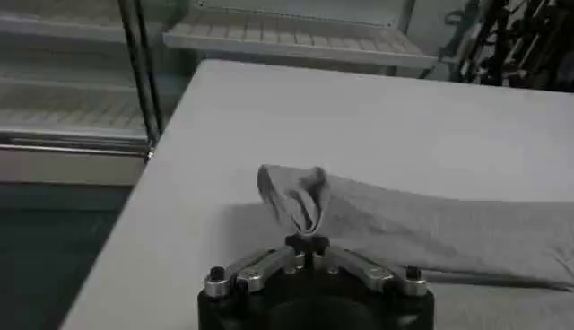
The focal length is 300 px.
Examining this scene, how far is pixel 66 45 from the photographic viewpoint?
3.867 ft

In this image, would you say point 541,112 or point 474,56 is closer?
point 541,112

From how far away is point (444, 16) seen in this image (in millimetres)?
1243

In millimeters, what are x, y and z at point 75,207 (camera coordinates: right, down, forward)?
(-844, 154, 1168)

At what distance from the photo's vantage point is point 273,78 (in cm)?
58.4

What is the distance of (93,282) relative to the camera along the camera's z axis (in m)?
0.23

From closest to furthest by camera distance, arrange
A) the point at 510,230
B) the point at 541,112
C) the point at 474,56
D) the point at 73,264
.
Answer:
the point at 510,230, the point at 541,112, the point at 73,264, the point at 474,56

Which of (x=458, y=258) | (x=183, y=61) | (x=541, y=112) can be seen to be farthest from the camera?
(x=183, y=61)

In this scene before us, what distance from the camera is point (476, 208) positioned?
31.3 cm

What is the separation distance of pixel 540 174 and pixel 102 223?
1.31 metres

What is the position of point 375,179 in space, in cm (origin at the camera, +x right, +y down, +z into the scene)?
(11.0, 1.4, 37.3)

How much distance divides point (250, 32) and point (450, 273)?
0.99m

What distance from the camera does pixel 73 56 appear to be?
121.5 centimetres

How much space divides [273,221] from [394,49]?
96.5cm

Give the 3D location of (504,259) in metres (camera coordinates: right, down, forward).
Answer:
(0.187, 0.078, 0.254)

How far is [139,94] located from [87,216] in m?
0.57

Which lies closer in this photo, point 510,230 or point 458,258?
point 458,258

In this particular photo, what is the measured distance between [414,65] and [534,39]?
0.57 meters

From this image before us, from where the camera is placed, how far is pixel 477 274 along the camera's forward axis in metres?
0.24

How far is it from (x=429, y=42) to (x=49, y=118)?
1604 mm

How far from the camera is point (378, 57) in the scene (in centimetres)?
99.7

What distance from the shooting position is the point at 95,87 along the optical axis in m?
1.31

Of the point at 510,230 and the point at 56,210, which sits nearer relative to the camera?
the point at 510,230
